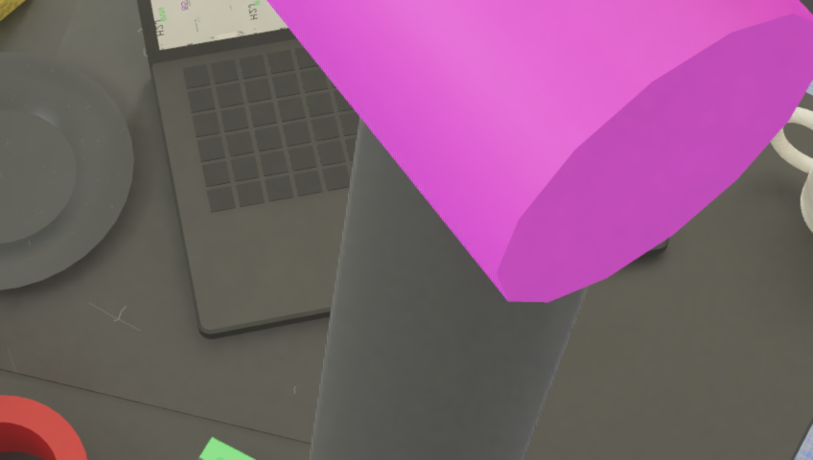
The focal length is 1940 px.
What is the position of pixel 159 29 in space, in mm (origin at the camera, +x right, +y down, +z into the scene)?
(-163, -133, 1283)

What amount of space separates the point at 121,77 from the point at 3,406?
267 mm

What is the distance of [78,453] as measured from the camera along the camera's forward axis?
1.13m

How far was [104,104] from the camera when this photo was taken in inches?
50.36

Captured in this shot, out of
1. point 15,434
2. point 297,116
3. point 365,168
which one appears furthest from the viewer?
point 297,116

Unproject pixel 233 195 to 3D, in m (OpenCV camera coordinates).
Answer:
(-0.112, -0.023, 1.252)

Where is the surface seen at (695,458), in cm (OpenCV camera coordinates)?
(17.7, 14.0, 118.7)

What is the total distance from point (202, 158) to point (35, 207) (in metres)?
0.11

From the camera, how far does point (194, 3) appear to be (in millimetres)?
1278

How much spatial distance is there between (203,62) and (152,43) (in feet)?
0.12

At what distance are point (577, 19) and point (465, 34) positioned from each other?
2.8cm

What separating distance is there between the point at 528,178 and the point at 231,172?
82.1 centimetres

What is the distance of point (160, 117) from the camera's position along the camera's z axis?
4.194ft

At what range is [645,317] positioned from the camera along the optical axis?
1.23 m

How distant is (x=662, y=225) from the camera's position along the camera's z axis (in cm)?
52.4

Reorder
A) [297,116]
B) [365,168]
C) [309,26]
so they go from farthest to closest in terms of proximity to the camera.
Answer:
1. [297,116]
2. [365,168]
3. [309,26]

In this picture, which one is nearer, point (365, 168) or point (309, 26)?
point (309, 26)

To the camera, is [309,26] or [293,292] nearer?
[309,26]

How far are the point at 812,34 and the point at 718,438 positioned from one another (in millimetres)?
742

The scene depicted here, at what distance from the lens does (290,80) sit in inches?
50.83

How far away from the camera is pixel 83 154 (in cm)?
126.9

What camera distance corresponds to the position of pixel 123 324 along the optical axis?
122.1 centimetres

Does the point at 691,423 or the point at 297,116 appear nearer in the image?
the point at 691,423
